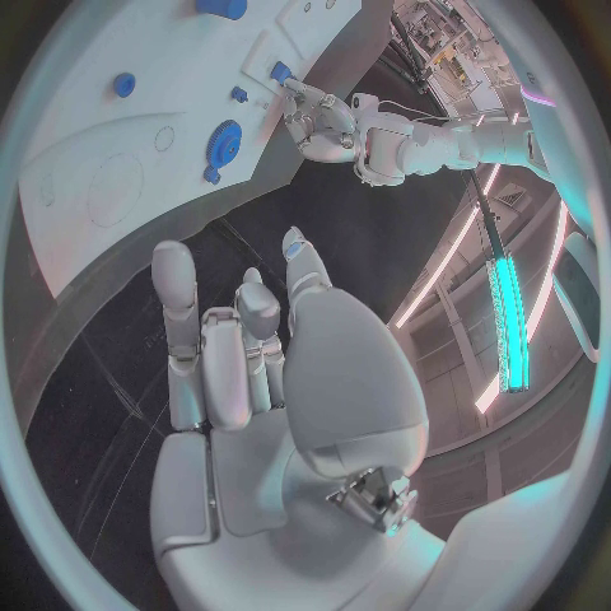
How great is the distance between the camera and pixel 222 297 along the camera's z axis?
28.63 inches

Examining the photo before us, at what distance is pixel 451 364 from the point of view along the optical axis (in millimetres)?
1789

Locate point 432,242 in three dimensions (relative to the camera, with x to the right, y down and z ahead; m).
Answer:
(0.813, -0.307, 0.843)

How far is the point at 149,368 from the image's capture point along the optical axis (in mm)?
489

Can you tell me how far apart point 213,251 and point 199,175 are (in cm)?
57.5

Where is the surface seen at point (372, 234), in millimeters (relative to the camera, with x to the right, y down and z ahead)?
(398, -307, 861)

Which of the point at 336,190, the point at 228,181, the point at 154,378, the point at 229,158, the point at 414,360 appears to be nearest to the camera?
the point at 229,158

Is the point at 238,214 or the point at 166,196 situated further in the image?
the point at 238,214

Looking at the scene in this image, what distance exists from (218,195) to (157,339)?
55.0 cm

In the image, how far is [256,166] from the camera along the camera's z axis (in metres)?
0.351

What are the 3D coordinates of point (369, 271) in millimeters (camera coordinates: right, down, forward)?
(425, -161, 983)

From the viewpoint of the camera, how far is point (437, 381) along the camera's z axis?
1.857 m

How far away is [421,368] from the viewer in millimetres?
2145

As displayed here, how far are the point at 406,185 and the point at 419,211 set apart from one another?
14.9cm

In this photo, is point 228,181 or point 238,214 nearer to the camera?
point 228,181

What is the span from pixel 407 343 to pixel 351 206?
7.377ft

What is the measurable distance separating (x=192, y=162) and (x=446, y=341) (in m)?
3.016

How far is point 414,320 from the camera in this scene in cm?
260.0

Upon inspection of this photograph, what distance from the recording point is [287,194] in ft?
2.524

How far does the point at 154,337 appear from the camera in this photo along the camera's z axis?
53.0 centimetres

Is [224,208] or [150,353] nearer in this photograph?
[224,208]

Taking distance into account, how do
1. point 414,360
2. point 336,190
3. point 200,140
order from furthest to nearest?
1. point 414,360
2. point 336,190
3. point 200,140

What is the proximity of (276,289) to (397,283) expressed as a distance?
2.531 ft
